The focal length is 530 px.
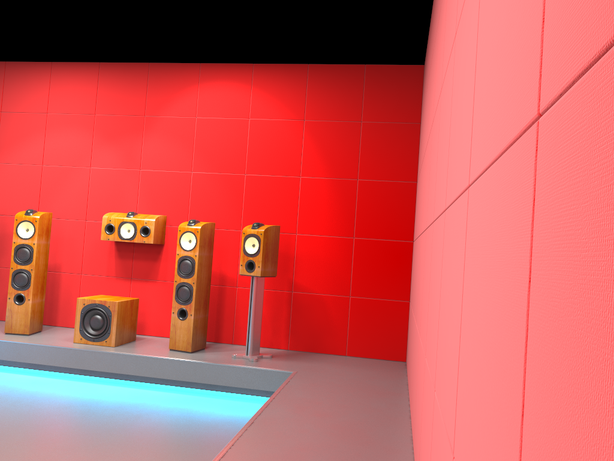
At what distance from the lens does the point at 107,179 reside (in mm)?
4940

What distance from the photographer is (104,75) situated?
4998 millimetres

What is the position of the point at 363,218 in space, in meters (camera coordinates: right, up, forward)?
(0.48, 0.10, 4.52)

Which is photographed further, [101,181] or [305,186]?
[101,181]

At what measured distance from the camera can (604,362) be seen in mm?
313

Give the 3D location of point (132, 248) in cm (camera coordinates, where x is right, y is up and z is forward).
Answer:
(-159, -16, 486)

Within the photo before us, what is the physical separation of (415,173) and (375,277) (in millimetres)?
933

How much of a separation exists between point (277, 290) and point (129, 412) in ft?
5.34

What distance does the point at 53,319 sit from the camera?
16.3 ft

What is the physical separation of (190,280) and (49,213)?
1.49 metres

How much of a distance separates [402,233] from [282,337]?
1.36 metres

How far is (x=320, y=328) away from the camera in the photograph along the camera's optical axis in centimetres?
454

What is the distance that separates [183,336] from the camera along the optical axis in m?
4.18

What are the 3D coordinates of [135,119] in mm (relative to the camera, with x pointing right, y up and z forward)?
(-1585, 1024, 4924)

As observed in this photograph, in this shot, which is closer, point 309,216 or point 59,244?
point 309,216

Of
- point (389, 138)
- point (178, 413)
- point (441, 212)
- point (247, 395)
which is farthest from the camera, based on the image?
point (389, 138)

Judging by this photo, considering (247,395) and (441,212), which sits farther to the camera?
(247,395)

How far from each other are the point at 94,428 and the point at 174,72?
3161mm

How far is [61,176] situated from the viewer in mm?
5022

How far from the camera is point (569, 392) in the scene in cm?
37

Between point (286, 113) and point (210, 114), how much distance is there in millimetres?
703

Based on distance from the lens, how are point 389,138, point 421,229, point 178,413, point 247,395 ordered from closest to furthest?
point 421,229 < point 178,413 < point 247,395 < point 389,138

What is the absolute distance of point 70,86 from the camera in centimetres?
505
